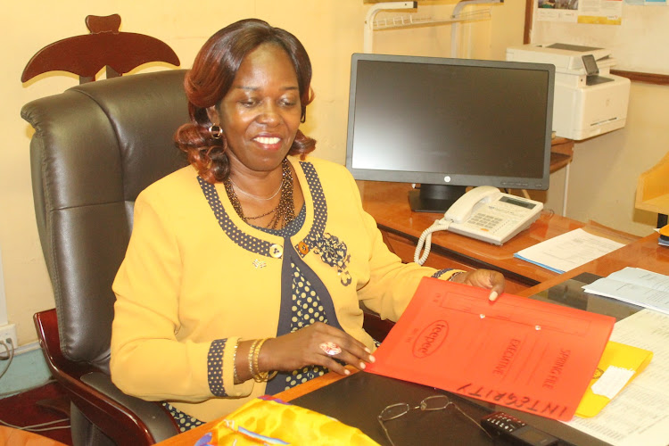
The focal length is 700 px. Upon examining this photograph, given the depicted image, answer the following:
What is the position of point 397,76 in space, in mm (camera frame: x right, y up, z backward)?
(192, 449, -2127)

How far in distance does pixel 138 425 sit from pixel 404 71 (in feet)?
4.42

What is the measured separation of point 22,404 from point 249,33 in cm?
170

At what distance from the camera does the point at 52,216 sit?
4.31 feet

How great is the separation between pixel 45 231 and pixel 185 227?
28cm

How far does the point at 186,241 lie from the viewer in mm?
1306

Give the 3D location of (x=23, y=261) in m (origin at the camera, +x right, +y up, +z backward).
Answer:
(-1.00, -0.12, -2.23)

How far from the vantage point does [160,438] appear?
1198 millimetres

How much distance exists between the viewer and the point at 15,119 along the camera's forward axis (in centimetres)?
209

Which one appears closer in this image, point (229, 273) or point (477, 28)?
point (229, 273)

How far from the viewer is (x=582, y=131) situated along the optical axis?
2.80 meters

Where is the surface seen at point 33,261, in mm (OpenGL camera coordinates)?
(-974, -126, -2250)

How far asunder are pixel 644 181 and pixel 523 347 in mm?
1345

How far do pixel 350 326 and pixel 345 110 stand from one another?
165 cm

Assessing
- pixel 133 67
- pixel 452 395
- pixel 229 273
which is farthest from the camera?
pixel 133 67

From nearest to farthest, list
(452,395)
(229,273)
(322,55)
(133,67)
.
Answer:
(452,395) < (229,273) < (133,67) < (322,55)

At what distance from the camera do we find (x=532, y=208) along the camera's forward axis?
6.56 ft

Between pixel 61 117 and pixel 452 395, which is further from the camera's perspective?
pixel 61 117

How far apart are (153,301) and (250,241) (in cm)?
22

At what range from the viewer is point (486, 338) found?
1.18 metres

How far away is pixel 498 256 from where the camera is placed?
1.84 m

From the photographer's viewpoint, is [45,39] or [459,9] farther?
[459,9]

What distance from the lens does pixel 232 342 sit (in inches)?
46.4
